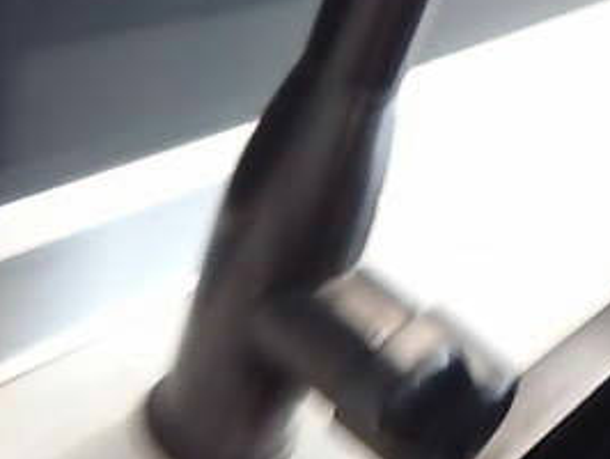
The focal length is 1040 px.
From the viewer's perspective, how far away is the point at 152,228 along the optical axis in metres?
0.34

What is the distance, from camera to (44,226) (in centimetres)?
31.1

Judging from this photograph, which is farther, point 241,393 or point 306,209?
point 241,393

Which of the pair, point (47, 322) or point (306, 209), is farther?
point (47, 322)

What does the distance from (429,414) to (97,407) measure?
12.2 cm

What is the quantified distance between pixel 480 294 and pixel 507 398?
0.522 feet

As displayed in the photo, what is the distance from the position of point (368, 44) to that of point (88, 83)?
110 mm

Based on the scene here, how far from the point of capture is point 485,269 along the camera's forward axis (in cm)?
43.4

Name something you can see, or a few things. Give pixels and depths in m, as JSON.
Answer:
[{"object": "faucet", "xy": [340, 154], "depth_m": 0.249}]

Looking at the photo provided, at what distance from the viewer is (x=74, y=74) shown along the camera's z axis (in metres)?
0.31

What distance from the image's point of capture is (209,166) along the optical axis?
352 millimetres

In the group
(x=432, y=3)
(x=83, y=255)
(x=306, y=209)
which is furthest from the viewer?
(x=83, y=255)

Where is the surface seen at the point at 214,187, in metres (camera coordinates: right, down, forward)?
(-0.029, -0.014, 0.353)

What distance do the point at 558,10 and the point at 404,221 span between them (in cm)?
16.5

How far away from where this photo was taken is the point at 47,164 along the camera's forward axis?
1.050 feet

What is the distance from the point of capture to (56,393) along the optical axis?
1.073ft

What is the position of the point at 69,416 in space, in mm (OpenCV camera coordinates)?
(-70, 57, 322)

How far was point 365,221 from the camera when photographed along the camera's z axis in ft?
0.87
